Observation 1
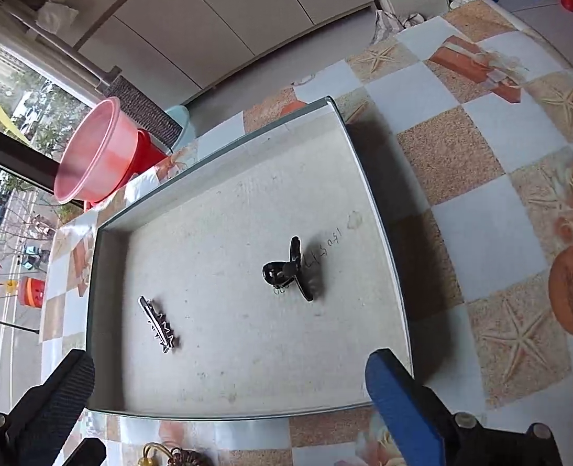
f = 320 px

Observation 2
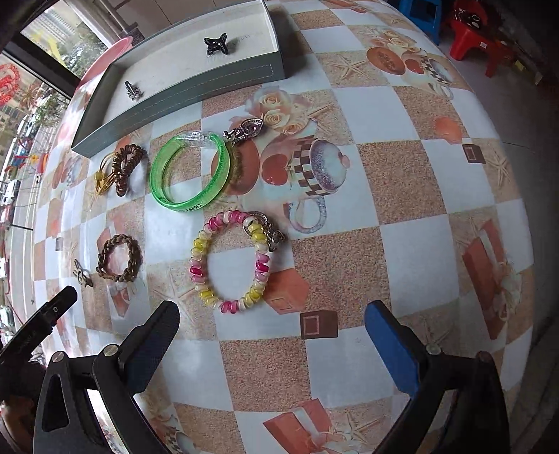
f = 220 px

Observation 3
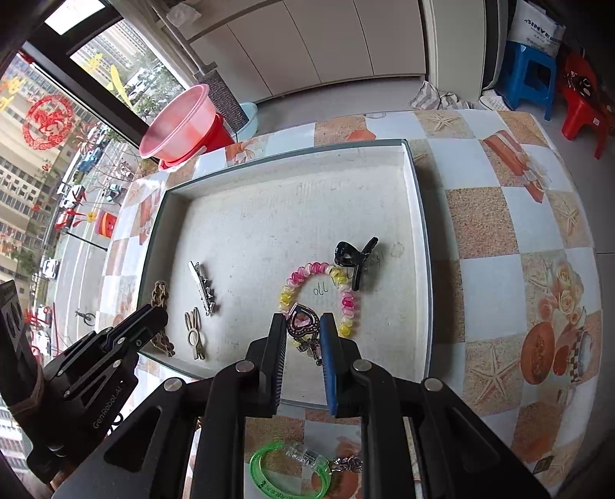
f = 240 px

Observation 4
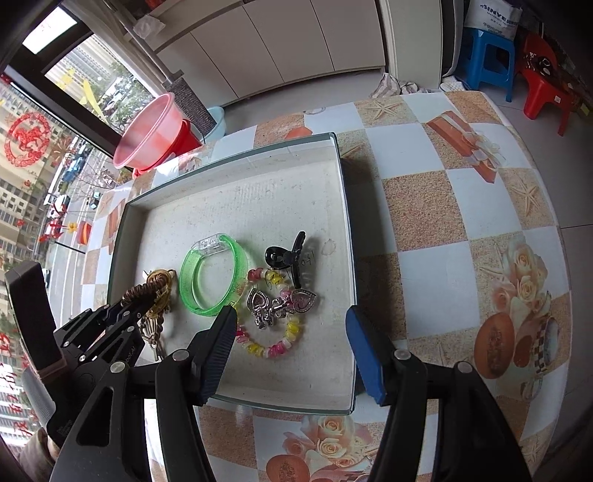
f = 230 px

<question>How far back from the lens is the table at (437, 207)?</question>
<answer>6.2 inches</answer>
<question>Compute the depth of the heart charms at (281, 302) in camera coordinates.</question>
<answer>6.9 inches</answer>
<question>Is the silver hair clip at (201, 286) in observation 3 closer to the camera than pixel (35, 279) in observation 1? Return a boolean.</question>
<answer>True</answer>
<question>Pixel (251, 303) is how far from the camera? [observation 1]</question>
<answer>9.2 inches</answer>
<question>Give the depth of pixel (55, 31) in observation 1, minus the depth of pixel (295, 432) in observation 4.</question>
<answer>26.0 inches</answer>
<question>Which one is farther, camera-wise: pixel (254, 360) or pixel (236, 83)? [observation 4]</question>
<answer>Pixel (236, 83)</answer>
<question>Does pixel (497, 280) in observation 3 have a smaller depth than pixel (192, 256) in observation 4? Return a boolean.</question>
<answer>True</answer>
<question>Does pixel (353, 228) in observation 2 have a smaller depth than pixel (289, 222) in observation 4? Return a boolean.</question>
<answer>True</answer>
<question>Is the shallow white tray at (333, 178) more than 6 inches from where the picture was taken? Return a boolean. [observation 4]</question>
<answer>True</answer>
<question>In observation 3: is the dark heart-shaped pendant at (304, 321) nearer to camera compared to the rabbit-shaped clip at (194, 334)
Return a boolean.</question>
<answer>True</answer>
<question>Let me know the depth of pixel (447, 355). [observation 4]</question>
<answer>5.0 inches</answer>
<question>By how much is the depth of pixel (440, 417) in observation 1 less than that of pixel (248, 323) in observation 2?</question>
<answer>3.0 inches</answer>
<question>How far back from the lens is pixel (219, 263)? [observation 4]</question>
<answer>8.2 inches</answer>
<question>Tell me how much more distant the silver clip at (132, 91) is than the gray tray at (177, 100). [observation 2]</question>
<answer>1.3 inches</answer>
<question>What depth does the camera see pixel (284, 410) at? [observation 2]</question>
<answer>5.0 inches</answer>
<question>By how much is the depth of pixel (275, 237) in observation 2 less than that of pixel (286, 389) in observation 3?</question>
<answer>1.4 inches</answer>
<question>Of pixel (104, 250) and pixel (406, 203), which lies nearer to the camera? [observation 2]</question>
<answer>Pixel (406, 203)</answer>
